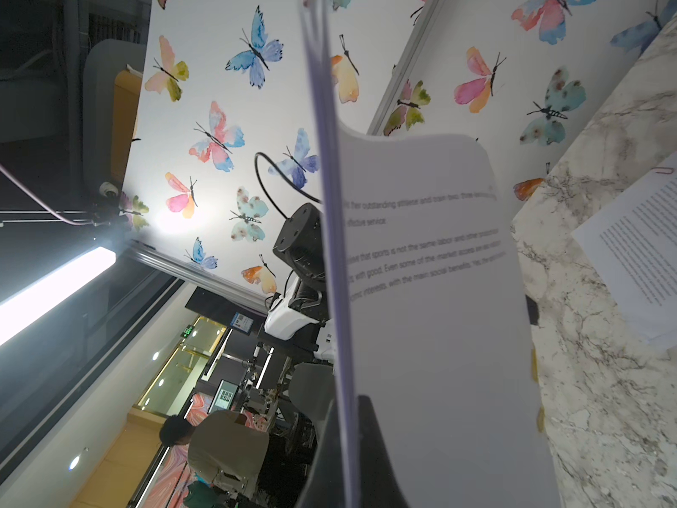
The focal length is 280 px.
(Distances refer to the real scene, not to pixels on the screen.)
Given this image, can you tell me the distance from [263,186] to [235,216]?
4.64 inches

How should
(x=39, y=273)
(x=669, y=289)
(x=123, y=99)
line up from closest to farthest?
(x=669, y=289), (x=39, y=273), (x=123, y=99)

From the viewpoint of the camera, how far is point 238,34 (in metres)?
0.63

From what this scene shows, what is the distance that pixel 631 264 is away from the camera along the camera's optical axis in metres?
0.40

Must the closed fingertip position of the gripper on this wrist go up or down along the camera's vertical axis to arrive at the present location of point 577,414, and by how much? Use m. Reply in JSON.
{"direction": "down", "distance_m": 0.159}

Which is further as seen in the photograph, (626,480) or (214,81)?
(214,81)

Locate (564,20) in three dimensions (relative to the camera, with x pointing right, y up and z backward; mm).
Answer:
(448, 432, -552)

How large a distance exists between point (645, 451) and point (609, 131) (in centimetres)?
49.3

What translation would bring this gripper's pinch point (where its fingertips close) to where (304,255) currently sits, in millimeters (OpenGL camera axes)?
(-35, 49, -184)

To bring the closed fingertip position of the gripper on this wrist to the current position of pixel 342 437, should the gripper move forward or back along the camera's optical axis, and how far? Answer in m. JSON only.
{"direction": "back", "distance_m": 0.024}

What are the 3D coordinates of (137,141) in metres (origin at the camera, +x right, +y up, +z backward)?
(-0.513, 0.268, -0.732)

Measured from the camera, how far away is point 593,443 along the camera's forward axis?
1.194 ft

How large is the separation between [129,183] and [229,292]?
380 millimetres

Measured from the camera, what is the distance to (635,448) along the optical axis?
0.33 metres

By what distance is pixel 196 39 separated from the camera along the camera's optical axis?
0.64 m

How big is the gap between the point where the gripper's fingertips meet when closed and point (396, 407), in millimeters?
24

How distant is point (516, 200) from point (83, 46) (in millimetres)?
2582

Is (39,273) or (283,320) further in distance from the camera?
(39,273)

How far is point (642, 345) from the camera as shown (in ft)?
1.17

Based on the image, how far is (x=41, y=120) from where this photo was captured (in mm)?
1924

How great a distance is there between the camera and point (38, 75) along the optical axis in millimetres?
1858

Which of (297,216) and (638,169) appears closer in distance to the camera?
(297,216)

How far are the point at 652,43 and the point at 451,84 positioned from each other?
343 mm

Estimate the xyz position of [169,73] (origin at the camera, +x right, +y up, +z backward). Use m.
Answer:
(-0.395, 0.395, -0.671)

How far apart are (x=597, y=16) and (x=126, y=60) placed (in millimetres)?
2530

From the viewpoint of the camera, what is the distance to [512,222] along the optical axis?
67.3 centimetres

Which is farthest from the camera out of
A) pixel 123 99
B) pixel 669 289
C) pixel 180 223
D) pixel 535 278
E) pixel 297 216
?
pixel 123 99
